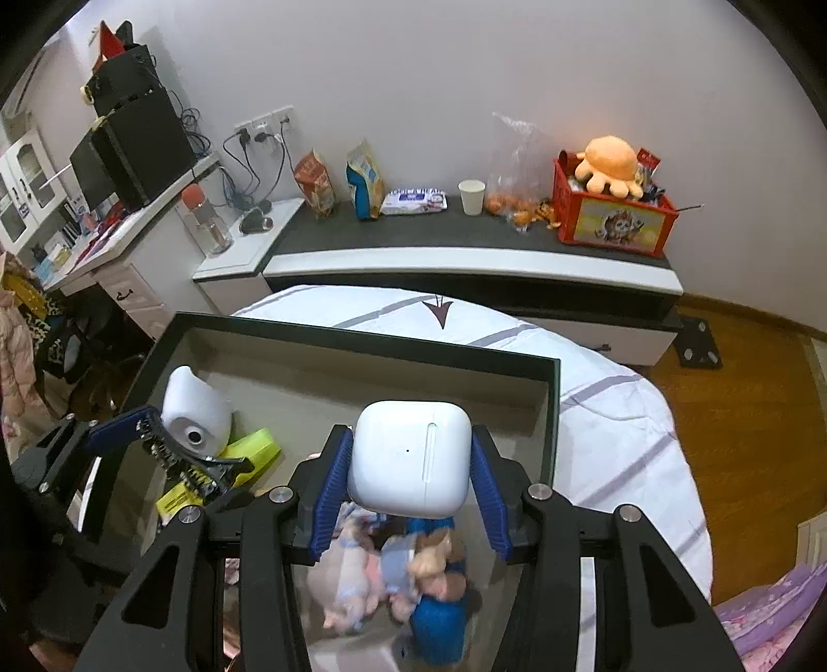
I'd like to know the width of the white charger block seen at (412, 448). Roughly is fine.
4 cm.
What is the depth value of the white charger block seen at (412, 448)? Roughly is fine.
10 cm.
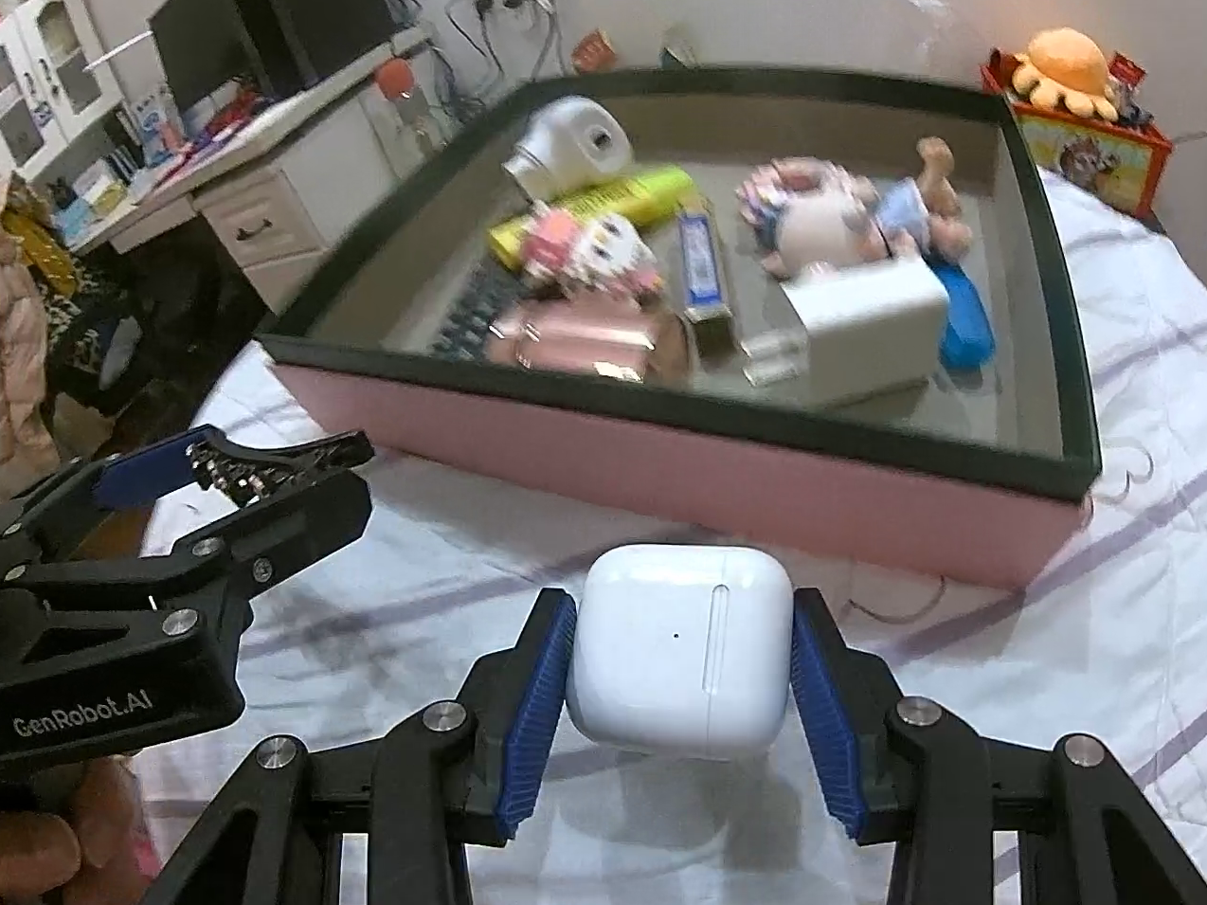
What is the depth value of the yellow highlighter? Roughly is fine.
25 cm.
